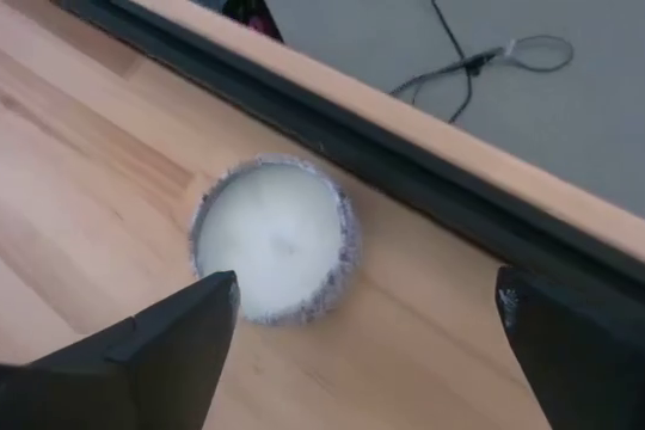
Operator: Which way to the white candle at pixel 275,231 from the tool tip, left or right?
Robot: Left
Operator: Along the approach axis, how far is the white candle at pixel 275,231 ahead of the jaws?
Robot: 35 millimeters
